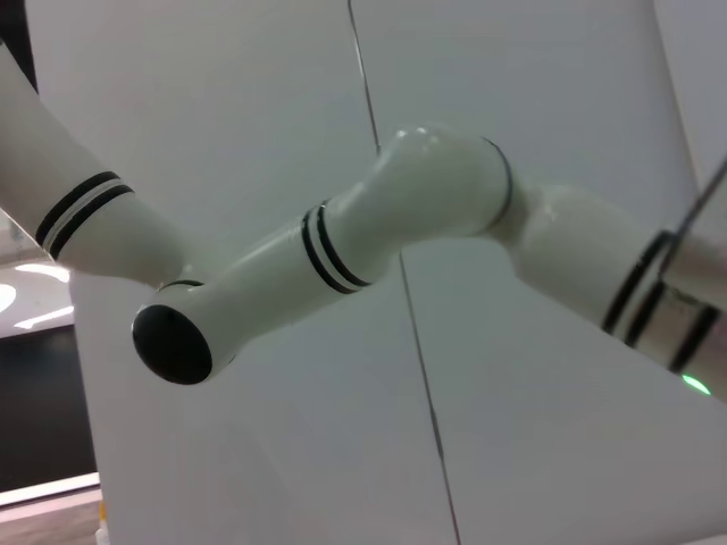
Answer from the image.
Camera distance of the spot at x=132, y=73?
around 85.3 cm

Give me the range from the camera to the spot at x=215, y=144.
around 85.1 cm

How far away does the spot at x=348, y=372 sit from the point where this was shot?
around 83.1 cm

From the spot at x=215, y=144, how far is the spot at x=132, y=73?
around 13.4 cm

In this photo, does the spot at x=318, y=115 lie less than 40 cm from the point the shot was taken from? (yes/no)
no

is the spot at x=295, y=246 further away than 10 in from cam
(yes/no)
yes

